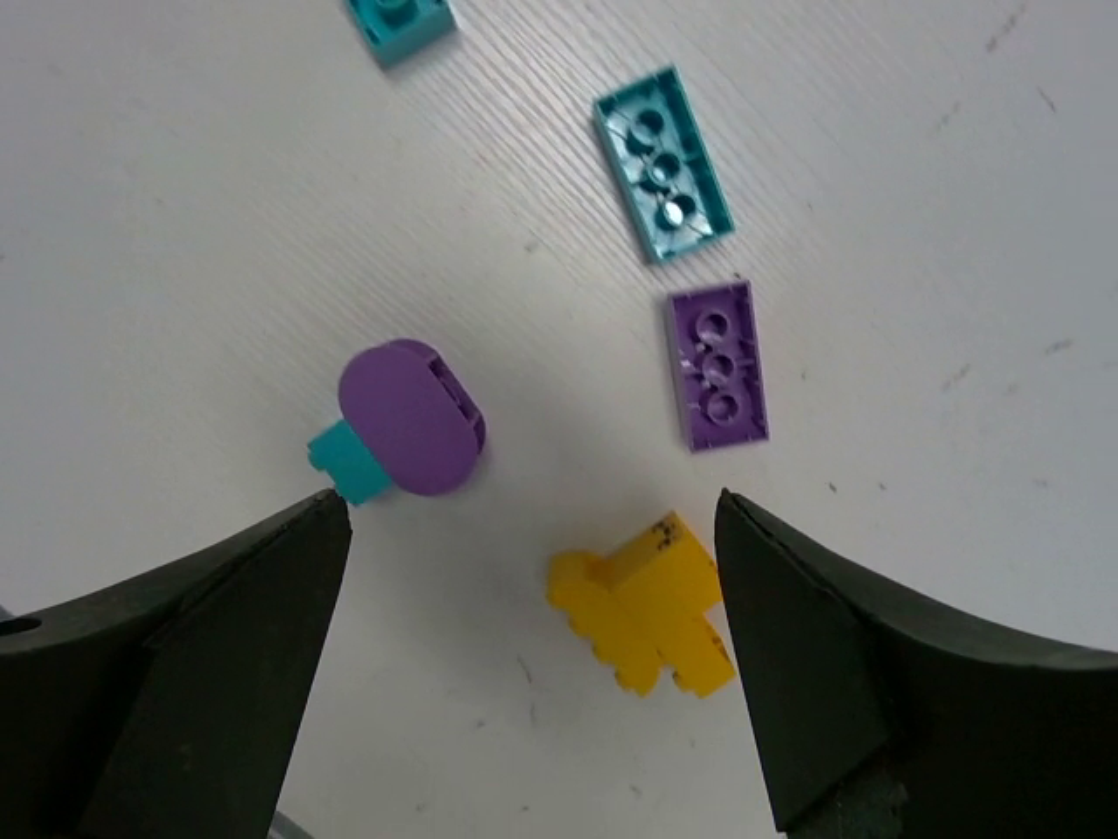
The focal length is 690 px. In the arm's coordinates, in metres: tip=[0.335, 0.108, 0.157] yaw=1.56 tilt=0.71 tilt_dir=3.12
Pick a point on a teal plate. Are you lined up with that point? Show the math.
Teal plate: at (664, 161)
Where the gripper would land if it went straight down: (543, 407)
Gap right in the picture ~ 0.046 m
Gap up in the picture ~ 0.096 m
Picture right, in the arm's axes = (cos(yaw), sin(yaw)) = (cos(1.56), sin(1.56)) = (0.011, 1.000)
Picture up, in the arm's axes = (-sin(yaw), cos(yaw)) = (-1.000, 0.011)
Move = gap right * picture right + gap up * picture up = 0.046 * (0.011, 1.000) + 0.096 * (-1.000, 0.011) = (-0.095, 0.047) m
Target = tip + move = (0.335, 0.108) + (-0.095, 0.047) = (0.240, 0.155) m
Length of the move = sqrt((-0.095)**2 + 0.047**2) = 0.106 m
Lined up (within 0.02 m)? 0.106 >= 0.02, so no
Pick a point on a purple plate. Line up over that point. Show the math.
Purple plate: at (720, 362)
Where the gripper would land if it went straight down: (543, 407)
Gap right in the picture ~ 0.072 m
Gap up in the picture ~ 0.021 m
Picture right, in the arm's axes = (cos(yaw), sin(yaw)) = (cos(1.56), sin(1.56)) = (0.011, 1.000)
Picture up, in the arm's axes = (-sin(yaw), cos(yaw)) = (-1.000, 0.011)
Move = gap right * picture right + gap up * picture up = 0.072 * (0.011, 1.000) + 0.021 * (-1.000, 0.011) = (-0.020, 0.072) m
Target = tip + move = (0.335, 0.108) + (-0.020, 0.072) = (0.315, 0.180) m
Length of the move = sqrt((-0.020)**2 + 0.072**2) = 0.075 m
Lined up already (within 0.02 m)? 0.075 >= 0.02, so no
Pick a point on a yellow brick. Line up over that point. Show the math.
Yellow brick: at (647, 616)
Where the gripper would land if it went straight down: (543, 407)
Gap right in the picture ~ 0.044 m
Gap up in the picture ~ -0.082 m
Picture right, in the arm's axes = (cos(yaw), sin(yaw)) = (cos(1.56), sin(1.56)) = (0.011, 1.000)
Picture up, in the arm's axes = (-sin(yaw), cos(yaw)) = (-1.000, 0.011)
Move = gap right * picture right + gap up * picture up = 0.044 * (0.011, 1.000) + (-0.082) * (-1.000, 0.011) = (0.082, 0.043) m
Target = tip + move = (0.335, 0.108) + (0.082, 0.043) = (0.417, 0.151) m
Length of the move = sqrt(0.082**2 + 0.043**2) = 0.093 m
Lined up already (within 0.02 m)? 0.093 >= 0.02, so no
